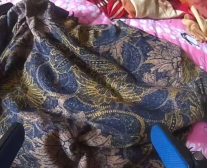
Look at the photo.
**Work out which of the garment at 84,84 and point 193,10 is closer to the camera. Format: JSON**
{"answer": "garment at 84,84"}

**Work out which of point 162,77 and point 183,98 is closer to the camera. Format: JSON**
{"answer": "point 183,98"}

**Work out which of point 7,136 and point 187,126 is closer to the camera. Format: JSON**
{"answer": "point 7,136"}

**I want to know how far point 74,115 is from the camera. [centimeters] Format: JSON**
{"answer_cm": 21.4}

